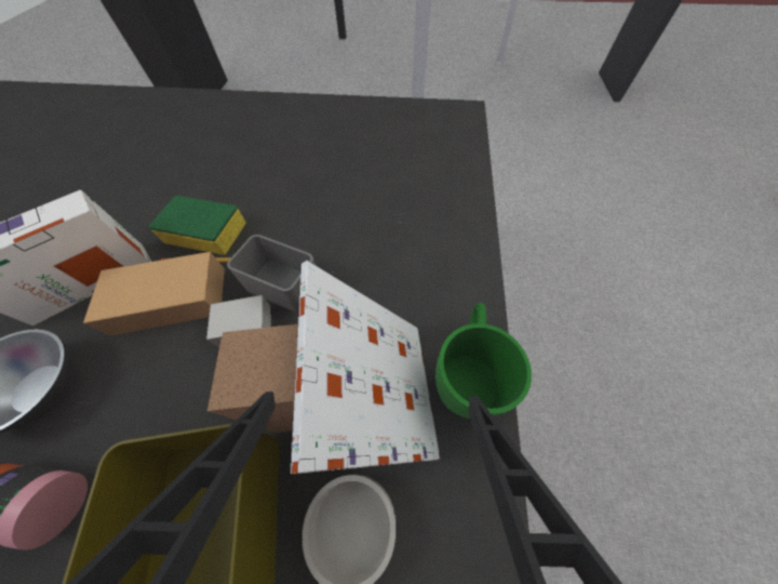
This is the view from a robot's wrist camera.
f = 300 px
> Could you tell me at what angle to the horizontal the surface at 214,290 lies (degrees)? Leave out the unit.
90
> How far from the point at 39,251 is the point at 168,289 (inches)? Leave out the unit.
6
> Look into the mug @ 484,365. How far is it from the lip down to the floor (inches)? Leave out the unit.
3
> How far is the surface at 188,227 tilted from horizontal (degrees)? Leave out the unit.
0
